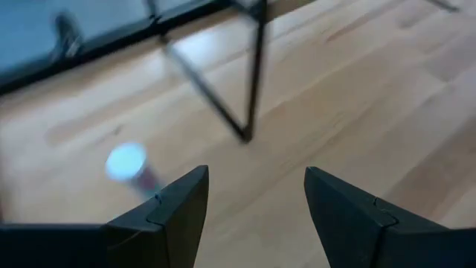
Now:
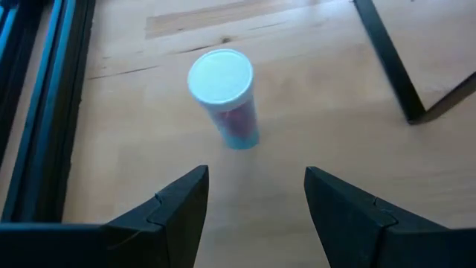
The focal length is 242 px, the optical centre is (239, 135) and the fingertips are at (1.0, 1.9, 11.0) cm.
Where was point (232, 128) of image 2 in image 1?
[144, 184]
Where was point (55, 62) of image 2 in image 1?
out of view
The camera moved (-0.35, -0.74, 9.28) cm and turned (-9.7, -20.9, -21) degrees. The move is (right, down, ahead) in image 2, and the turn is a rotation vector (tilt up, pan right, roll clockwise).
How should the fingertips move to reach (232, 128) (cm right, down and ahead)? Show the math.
Match in image 1: (144, 184)
Lens distortion: small
With the camera's turn undone = (144, 184) rotated by (9.7, 20.9, 21) degrees = (233, 122)
Parallax in y = 122 - 128 = -6 px, too small to triangulate
Estimated depth ≈ 11.1 cm
Right of the camera = (x - centre x) · depth / focal length = (232 - 239) · 11.1 / 242 = -0.3 cm
Down from the camera = (y - centre y) · depth / focal length = (128 - 135) · 11.1 / 242 = -0.3 cm
From the fingertips = (right, down, depth) - fingertips = (-0.3, -0.3, 11.1) - (1.0, 1.9, 11.0) = (-1.3, -2.2, 0.1) cm
If I closed now, would that point be between the fingertips? no
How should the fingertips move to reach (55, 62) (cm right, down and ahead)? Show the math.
Match in image 1: out of view, so can't triangulate
Estimated depth ≈ 16.7 cm
Right of the camera ≈ -12.9 cm
Down from the camera ≈ -5.1 cm
From the fingertips = (right, down, depth) - fingertips = (-12.9, -5.1, 16.7) - (1.0, 1.9, 11.0) = (-13.9, -7.0, 5.7) cm
If I closed now, would that point be between the fingertips? no
